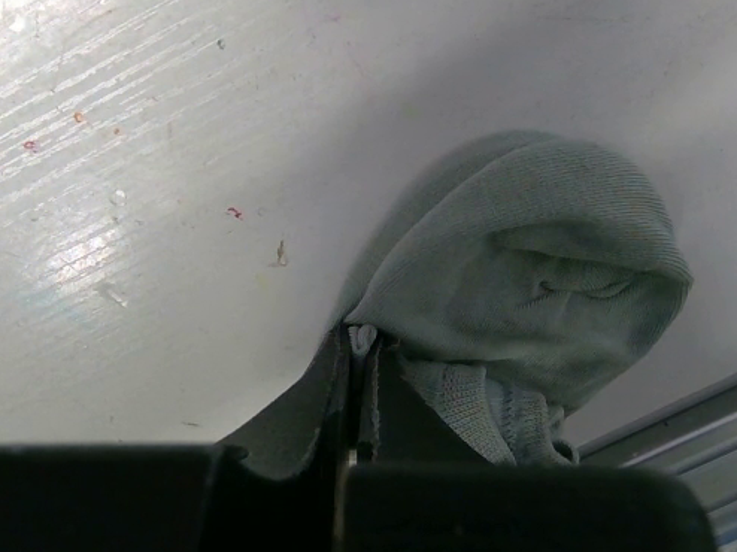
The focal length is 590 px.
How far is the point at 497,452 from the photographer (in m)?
0.15

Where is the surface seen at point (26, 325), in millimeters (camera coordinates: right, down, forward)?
(-83, 12, 144)

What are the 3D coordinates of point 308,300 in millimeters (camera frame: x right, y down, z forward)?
(-15, 6, 150)

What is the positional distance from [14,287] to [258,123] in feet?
0.23

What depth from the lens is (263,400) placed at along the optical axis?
0.538 ft

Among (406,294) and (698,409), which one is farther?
(698,409)

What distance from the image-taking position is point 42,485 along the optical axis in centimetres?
3.3

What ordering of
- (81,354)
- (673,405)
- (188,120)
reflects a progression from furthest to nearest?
(673,405)
(81,354)
(188,120)

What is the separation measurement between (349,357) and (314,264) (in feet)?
0.10

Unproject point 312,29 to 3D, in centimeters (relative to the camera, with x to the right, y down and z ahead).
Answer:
(-1.1, -5.0, 11.8)

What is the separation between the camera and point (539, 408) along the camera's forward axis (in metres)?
0.15

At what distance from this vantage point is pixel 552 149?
125 millimetres

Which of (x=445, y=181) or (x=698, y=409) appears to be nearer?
(x=445, y=181)

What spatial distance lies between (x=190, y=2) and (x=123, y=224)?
0.05 meters

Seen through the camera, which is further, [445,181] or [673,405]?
[673,405]

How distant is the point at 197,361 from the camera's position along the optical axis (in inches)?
6.10

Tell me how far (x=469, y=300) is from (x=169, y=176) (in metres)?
0.07

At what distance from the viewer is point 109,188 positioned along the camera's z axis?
0.425 ft

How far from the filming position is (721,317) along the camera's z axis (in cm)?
16.9

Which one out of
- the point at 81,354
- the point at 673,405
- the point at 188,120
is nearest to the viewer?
the point at 188,120

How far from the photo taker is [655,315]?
0.15m

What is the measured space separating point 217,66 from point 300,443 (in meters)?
0.08

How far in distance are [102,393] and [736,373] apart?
190 mm
